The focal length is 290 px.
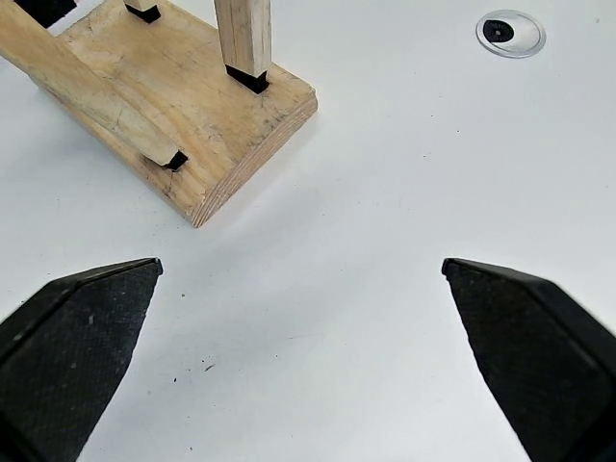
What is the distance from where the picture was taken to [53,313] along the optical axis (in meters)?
0.065

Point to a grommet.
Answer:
(510,34)

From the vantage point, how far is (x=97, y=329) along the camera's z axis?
7.5 cm
